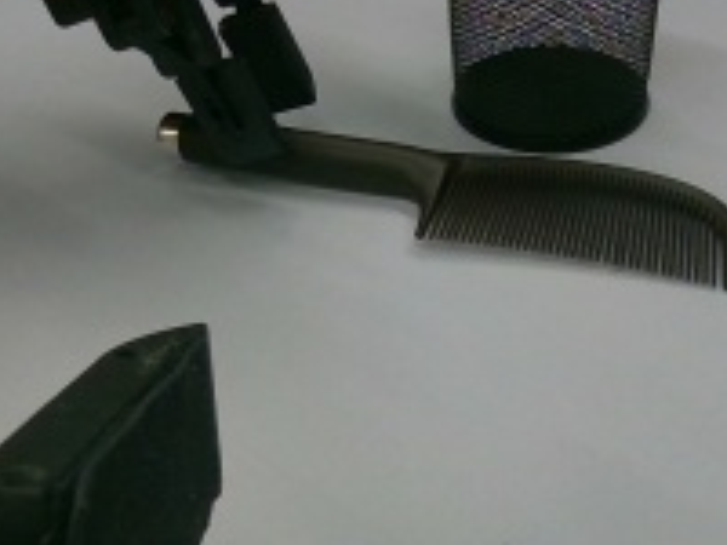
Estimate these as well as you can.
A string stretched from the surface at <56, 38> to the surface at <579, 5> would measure 11 inches.
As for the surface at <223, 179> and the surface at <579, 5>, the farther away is the surface at <223, 179>.
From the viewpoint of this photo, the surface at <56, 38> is 17 inches away.
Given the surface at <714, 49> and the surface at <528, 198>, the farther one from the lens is the surface at <714, 49>.
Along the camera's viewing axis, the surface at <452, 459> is 8 inches out.
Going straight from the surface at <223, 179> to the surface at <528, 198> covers 5 inches.
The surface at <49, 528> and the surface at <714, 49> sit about 15 inches from each other.
